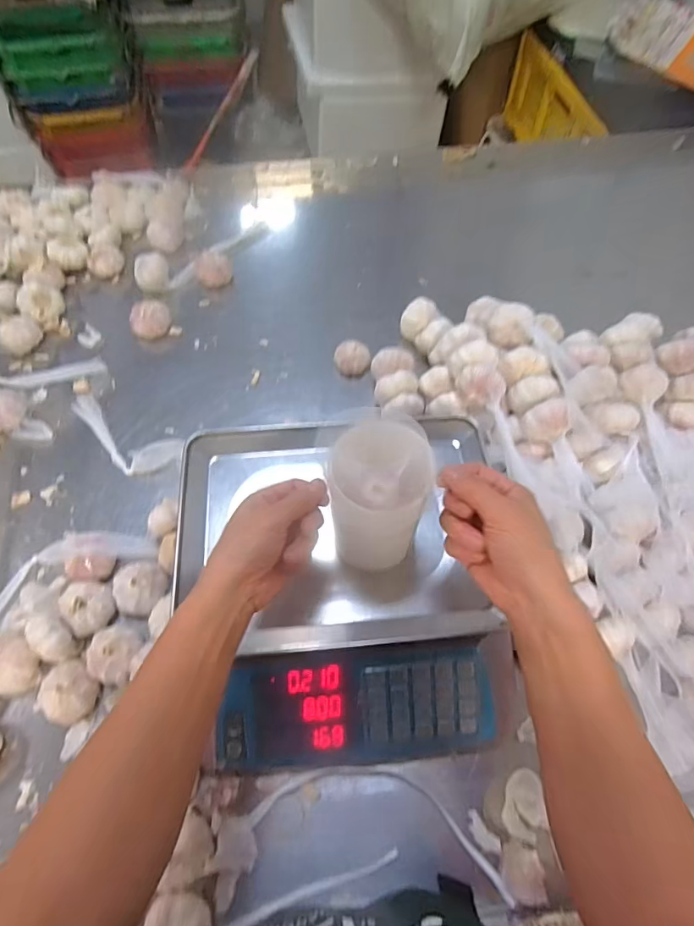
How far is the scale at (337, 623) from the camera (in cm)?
52.3
